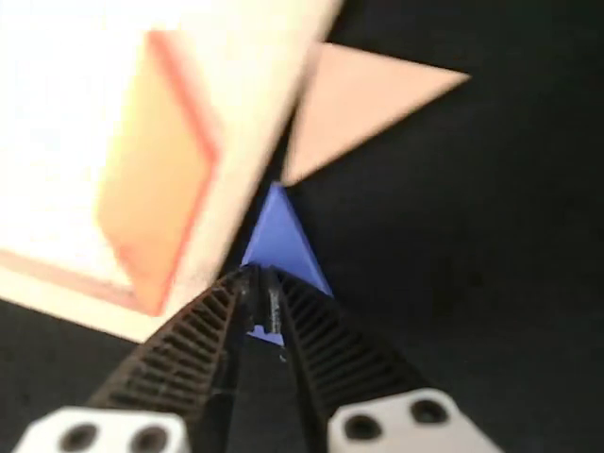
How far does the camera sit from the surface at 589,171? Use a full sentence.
The surface at 589,171 has a depth from the camera of 11.4 cm.
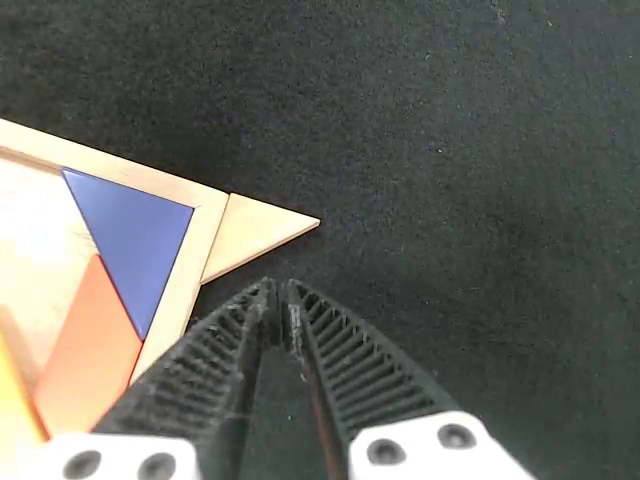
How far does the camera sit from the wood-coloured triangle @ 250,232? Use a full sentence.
The wood-coloured triangle @ 250,232 has a depth from the camera of 16.7 cm.
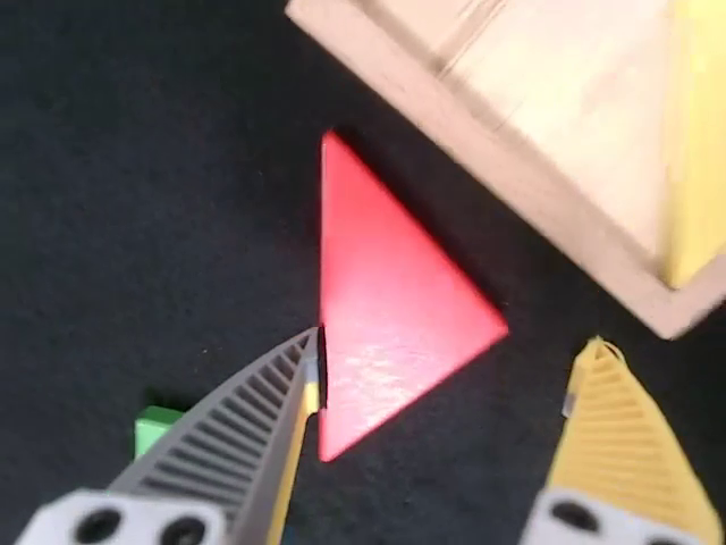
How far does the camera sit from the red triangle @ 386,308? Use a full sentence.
The red triangle @ 386,308 has a depth from the camera of 13.5 cm.
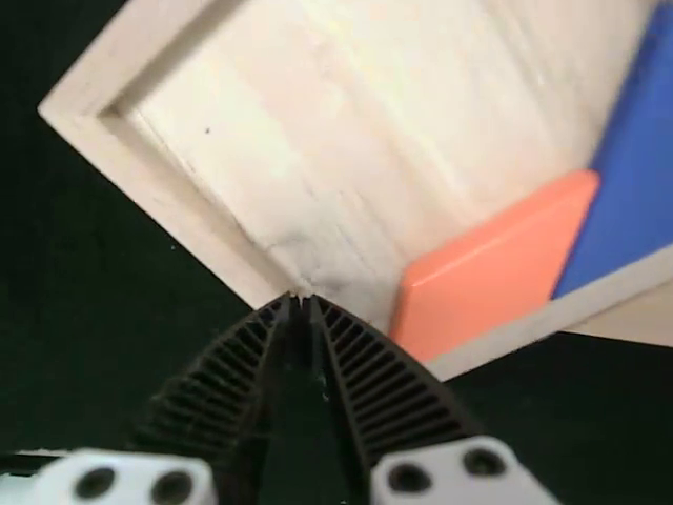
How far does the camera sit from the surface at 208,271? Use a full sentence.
The surface at 208,271 has a depth from the camera of 13.8 cm.
